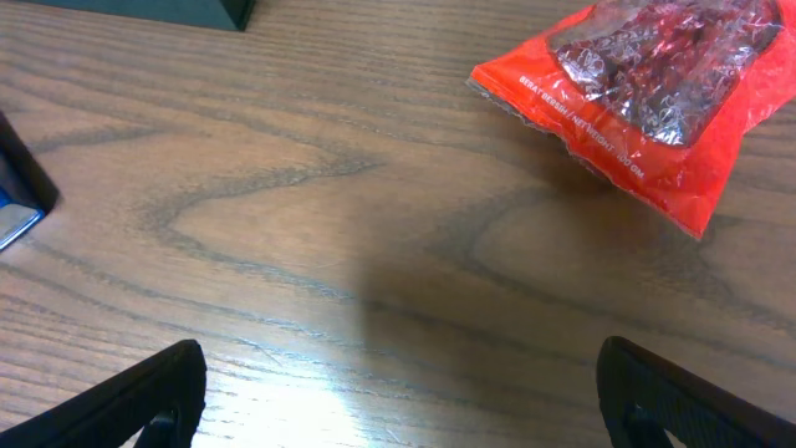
Estimate the distance between the fingertips and the red snack bag @ (x=653, y=76).
=> Roughly 153 mm
